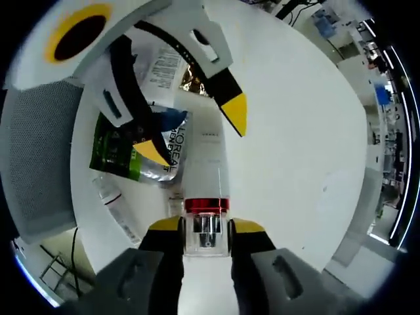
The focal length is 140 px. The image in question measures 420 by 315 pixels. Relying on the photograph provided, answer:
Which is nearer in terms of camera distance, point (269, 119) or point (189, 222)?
point (189, 222)

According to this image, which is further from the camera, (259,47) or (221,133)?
(259,47)

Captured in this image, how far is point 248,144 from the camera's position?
216mm

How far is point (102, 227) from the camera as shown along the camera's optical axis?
0.580 ft

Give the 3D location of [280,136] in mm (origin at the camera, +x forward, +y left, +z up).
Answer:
(227, -130, 38)

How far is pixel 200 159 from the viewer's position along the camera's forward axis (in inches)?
4.93

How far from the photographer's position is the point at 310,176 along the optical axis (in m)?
0.26

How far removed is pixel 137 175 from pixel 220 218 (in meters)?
0.14

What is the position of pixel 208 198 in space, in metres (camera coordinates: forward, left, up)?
(0.108, 0.000, -0.033)

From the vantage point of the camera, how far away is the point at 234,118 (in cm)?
10.7

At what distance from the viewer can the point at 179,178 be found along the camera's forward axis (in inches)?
7.77

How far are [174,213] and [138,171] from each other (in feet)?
0.26

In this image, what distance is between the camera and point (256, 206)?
0.23m

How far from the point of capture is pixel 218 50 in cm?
6.5

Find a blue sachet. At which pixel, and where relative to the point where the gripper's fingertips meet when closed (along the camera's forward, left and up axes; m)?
[172, 141], offset (0.061, 0.062, 0.078)

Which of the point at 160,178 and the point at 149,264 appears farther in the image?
the point at 160,178

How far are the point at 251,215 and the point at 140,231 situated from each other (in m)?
0.20

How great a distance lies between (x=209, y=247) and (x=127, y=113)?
12.0 centimetres
